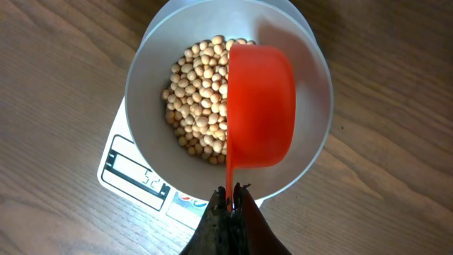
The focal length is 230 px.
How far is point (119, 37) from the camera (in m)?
0.217
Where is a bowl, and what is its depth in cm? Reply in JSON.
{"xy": [249, 20], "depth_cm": 13.9}
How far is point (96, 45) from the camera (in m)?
0.220
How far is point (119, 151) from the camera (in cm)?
21.2
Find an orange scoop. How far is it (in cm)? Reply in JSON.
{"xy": [262, 88], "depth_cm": 9.4}
